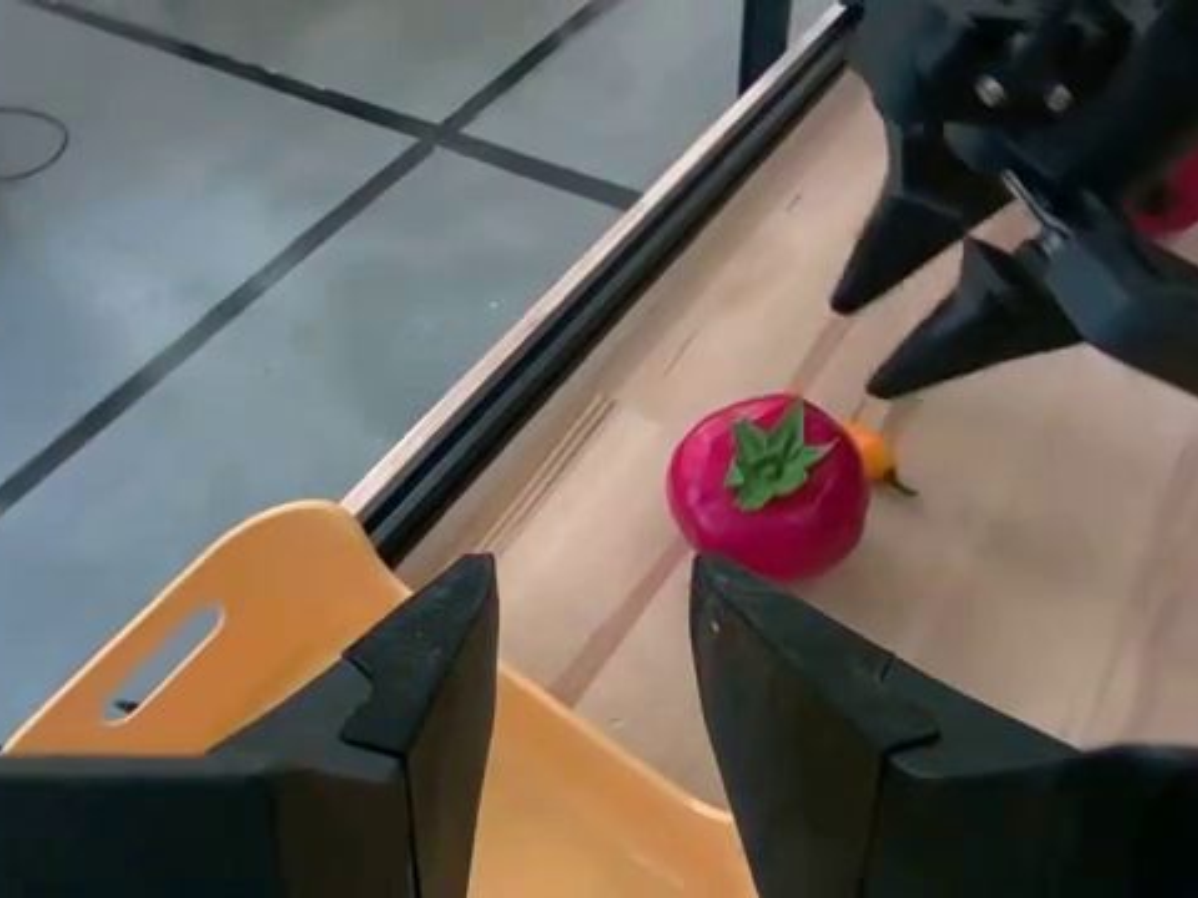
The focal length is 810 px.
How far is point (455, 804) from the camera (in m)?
0.075
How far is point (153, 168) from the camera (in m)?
2.304
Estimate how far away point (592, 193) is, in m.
1.892
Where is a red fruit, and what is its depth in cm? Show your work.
Pixel: (759, 515)
Opposite edges: (676, 447), (862, 519)
Size in the image = sqrt((862 - 676)^2 + (519 - 447)^2) = 199 px
Actual size: about 6.6 cm
Depth = focal length * actual size / size in the image = 810 * 6.6 / 199 = 26.9 cm
